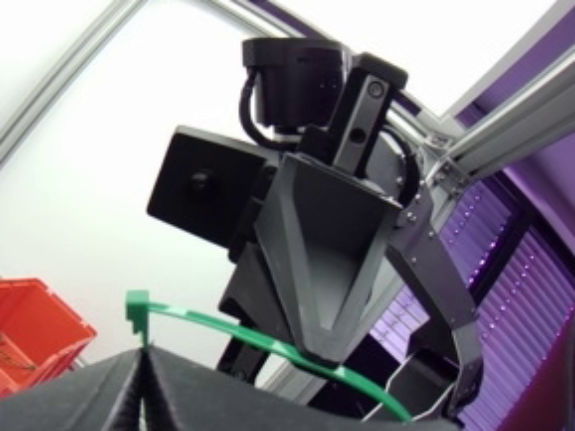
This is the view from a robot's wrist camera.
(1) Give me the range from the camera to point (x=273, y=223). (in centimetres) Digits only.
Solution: 15.2
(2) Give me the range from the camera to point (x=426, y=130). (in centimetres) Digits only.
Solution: 84.2
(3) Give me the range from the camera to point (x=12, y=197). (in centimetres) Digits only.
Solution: 77.5
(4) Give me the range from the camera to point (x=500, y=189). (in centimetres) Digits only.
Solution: 274.7
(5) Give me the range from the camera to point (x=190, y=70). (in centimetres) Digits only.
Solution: 84.9
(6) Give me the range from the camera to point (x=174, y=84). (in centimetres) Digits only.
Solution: 84.1
